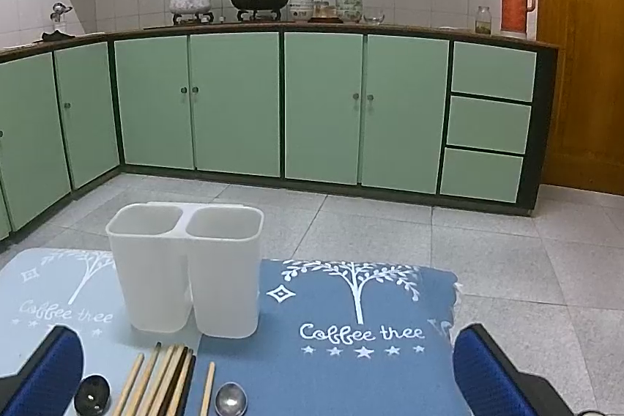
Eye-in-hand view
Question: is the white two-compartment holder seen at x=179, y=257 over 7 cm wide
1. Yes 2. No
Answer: 1.

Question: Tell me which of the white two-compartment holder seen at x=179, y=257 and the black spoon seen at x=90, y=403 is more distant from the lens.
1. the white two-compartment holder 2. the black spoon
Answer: 1.

